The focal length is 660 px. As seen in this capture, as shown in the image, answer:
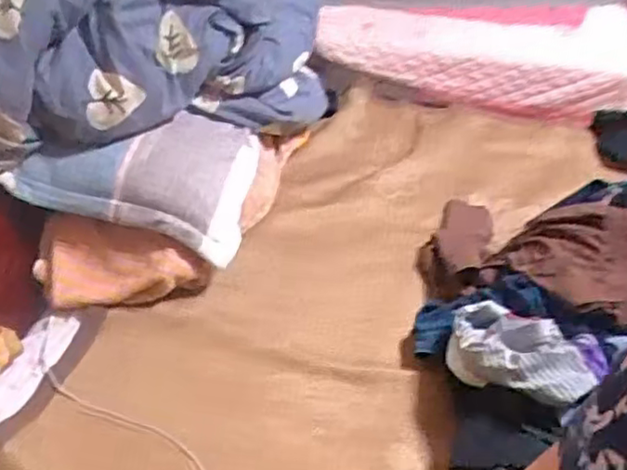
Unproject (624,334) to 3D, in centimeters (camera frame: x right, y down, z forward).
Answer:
(46.3, 15.1, 103.6)

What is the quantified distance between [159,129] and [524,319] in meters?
0.710

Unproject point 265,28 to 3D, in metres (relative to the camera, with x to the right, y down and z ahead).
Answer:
(-0.104, -0.432, 1.397)

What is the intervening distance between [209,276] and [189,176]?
18.9cm

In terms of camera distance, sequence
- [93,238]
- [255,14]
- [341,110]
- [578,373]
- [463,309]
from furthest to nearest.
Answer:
[341,110] → [255,14] → [93,238] → [463,309] → [578,373]

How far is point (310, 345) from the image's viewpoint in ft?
3.872

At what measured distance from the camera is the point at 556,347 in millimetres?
969

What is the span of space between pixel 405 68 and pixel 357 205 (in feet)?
3.104

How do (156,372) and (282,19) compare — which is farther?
(282,19)

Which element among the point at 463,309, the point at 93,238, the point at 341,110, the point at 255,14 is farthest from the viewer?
the point at 341,110

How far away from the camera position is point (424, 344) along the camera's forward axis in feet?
3.651

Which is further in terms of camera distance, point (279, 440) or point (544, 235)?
point (544, 235)

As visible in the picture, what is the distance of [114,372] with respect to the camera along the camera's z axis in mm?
1090

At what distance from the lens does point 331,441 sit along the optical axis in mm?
1017

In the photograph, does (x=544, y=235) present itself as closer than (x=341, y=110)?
Yes

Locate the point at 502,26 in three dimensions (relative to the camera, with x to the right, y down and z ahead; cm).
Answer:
(64.9, -72.1, 238.5)

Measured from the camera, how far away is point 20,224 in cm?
115.7

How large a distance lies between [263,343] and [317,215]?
383 mm

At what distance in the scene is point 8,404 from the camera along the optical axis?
1060 millimetres

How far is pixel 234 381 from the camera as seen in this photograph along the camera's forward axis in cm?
108.8

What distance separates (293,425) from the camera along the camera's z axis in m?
1.036

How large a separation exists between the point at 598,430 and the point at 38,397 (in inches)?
37.48

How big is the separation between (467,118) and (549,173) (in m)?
0.290
